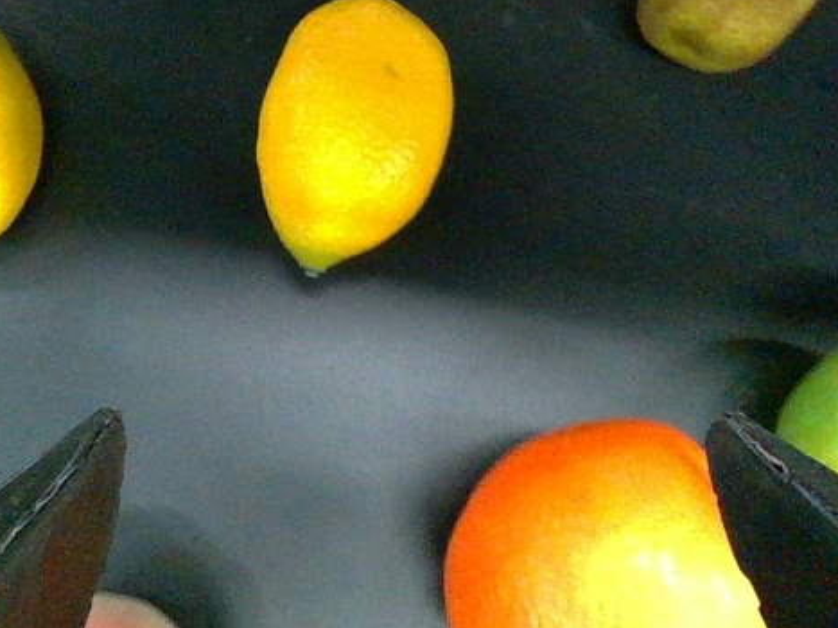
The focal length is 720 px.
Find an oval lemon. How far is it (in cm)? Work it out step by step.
Position in the image: (354, 128)
Edges: (296, 261), (405, 7)
Size in pixels = sqrt((405 - 296)**2 + (261 - 7)**2) = 276 px
Physical size ~ 8.6 cm
Depth = focal length * physical size / size in pixels = 720 * 8.6 / 276 = 22.4 cm
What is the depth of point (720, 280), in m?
0.262
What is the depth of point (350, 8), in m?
0.216
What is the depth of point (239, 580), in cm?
23.6
